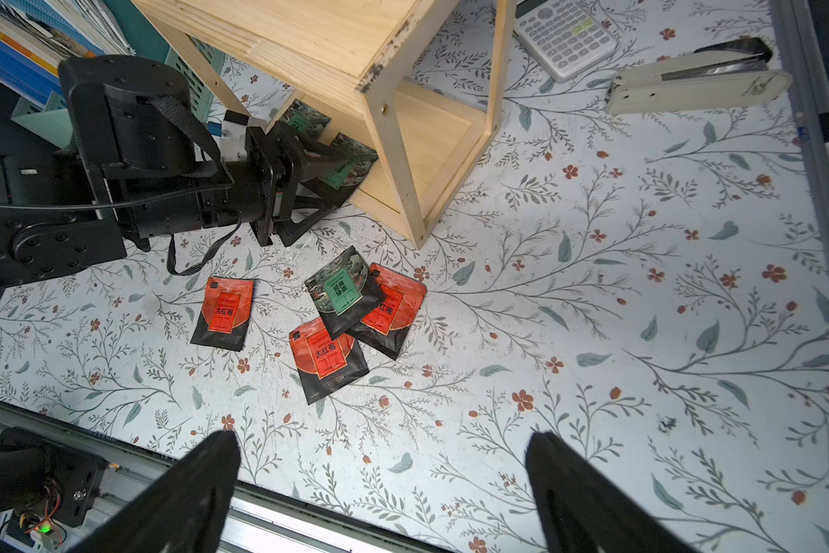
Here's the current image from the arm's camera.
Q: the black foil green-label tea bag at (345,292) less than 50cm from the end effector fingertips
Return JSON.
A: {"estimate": true}
